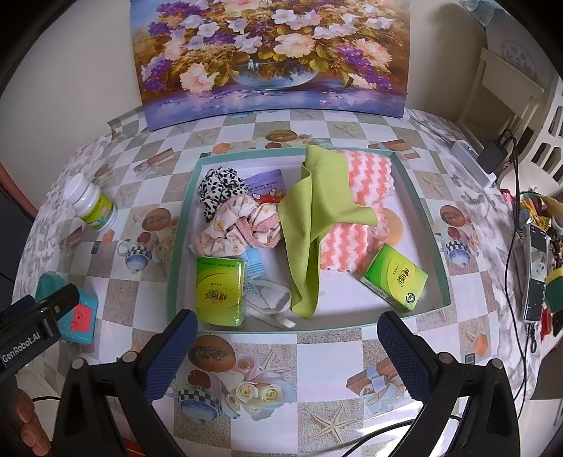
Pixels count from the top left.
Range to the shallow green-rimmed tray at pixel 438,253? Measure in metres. The camera is 0.201m from the shallow green-rimmed tray at pixel 438,253.
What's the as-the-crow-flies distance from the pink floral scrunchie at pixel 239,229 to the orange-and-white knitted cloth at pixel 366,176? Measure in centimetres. That's roughly 14.0cm.
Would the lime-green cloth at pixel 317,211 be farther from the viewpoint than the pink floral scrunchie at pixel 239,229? no
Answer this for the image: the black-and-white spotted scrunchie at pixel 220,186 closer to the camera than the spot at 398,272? no
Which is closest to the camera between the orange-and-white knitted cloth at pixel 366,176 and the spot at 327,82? That's the orange-and-white knitted cloth at pixel 366,176.
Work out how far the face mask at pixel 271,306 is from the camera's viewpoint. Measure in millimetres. Roughly 212mm from the viewpoint.
